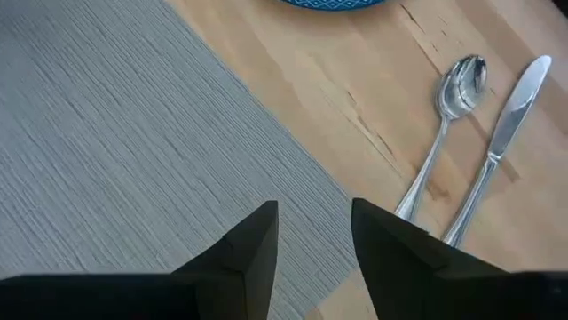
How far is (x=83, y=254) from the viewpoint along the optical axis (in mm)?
255

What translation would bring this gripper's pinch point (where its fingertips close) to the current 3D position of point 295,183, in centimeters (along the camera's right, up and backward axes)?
(-0.2, -0.1, -15.4)

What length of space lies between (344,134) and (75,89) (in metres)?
0.267

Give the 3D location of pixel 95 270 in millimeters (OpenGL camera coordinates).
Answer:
(-168, -96, -252)

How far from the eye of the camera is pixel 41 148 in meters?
0.273

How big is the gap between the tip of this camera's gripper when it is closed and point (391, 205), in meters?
0.174

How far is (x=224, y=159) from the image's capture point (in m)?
0.268

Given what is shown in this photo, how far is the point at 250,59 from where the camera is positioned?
0.284 m

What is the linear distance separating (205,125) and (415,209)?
0.682 ft

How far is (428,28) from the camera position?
0.939ft

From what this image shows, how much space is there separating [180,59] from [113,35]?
7.6cm

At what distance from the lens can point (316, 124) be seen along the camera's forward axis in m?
0.272

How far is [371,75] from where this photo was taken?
0.280 m

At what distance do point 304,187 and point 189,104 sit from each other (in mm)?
136

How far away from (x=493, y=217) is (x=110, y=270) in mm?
343

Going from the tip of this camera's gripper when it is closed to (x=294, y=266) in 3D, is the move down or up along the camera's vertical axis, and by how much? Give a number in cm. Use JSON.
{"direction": "down", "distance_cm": 7.3}

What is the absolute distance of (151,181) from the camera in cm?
26.5

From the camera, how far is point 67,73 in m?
0.285

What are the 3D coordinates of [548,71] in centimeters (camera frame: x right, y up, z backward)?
(25.1, 8.6, -27.4)

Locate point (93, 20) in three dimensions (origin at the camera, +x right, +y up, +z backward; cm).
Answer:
(-19.8, 14.5, -29.4)

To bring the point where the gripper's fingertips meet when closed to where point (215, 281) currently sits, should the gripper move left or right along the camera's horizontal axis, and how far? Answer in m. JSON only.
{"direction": "left", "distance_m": 0.020}

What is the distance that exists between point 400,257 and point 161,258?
238 mm
